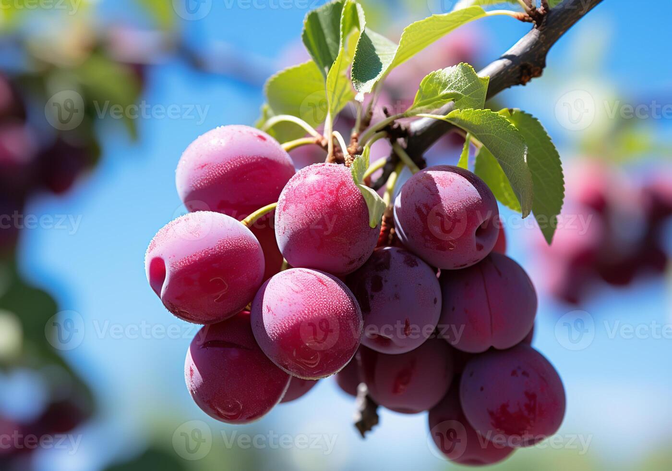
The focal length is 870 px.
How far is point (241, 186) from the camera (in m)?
0.298
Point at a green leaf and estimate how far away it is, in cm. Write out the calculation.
Pixel: (408, 46)
Opposite edges: (351, 73), (480, 7)
Size in pixels = sqrt((480 - 351)^2 + (73 - 7)^2) = 145 px
True size: about 5.0 cm
Depth = focal length * true size / size in pixels = 870 * 5.0 / 145 = 30.0 cm
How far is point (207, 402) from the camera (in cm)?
28.4
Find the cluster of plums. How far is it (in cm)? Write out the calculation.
Pixel: (350, 297)
Opposite edges: (169, 223), (562, 385)
Size in pixels = sqrt((562 - 169)^2 + (385 - 223)^2) = 425 px
True size: about 14.3 cm
Depth = focal length * true size / size in pixels = 870 * 14.3 / 425 = 29.3 cm
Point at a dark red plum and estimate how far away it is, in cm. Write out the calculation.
Pixel: (205, 266)
Opposite edges: (144, 262), (263, 270)
Size in pixels = sqrt((263 - 144)^2 + (270 - 262)^2) = 119 px
True size: about 3.7 cm
Depth = focal length * true size / size in pixels = 870 * 3.7 / 119 = 27.1 cm
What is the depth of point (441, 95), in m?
0.296
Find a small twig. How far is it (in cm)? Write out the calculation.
Pixel: (365, 411)
Opposite edges: (364, 383), (365, 437)
Size in pixels = sqrt((365 - 364)^2 + (437 - 383)^2) = 54 px
True size: about 2.2 cm
Depth = focal length * true size / size in pixels = 870 * 2.2 / 54 = 35.4 cm
